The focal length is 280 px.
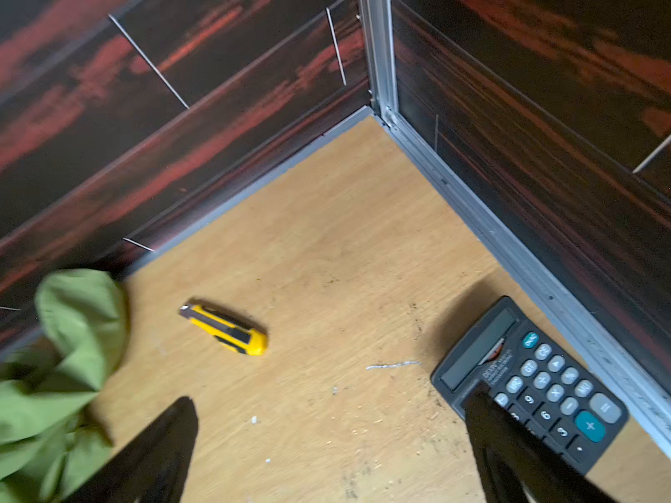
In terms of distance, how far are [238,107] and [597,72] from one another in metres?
0.405

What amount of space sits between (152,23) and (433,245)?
410mm

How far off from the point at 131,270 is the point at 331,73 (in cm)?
49.7

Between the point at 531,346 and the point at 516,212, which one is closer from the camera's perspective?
the point at 531,346

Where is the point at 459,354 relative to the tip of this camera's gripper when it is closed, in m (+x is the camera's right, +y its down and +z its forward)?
(0.129, 0.049, 0.196)

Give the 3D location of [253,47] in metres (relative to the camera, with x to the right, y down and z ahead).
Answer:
(-0.109, -0.255, 0.369)

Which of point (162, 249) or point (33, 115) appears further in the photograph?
point (162, 249)

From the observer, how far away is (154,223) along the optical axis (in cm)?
49.8

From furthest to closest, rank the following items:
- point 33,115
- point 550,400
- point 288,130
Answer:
1. point 288,130
2. point 33,115
3. point 550,400

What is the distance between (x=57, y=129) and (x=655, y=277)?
2.057 feet

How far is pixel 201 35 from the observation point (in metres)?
0.332

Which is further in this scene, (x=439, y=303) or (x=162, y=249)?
(x=162, y=249)

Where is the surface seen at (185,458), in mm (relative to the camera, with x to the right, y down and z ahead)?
(-48, 62, 90)

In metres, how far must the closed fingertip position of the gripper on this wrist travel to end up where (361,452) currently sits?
0.276

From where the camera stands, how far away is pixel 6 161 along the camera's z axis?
0.326 metres

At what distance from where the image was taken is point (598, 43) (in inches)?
7.40

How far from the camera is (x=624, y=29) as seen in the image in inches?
6.78

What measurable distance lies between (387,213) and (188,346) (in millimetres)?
352

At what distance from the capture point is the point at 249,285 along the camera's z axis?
430 millimetres

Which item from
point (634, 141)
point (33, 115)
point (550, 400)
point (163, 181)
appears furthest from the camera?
point (163, 181)

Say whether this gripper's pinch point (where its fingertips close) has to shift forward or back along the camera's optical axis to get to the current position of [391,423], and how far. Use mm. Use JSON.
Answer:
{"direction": "forward", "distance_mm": 225}

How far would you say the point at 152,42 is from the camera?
12.30 inches

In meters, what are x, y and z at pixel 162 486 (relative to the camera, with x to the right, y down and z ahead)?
(-0.050, 0.064, 0.081)

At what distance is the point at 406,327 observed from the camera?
352 millimetres

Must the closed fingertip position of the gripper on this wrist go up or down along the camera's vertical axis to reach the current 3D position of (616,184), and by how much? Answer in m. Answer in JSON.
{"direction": "up", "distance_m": 0.100}

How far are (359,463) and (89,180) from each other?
0.496 metres

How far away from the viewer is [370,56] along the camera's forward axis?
0.450 m
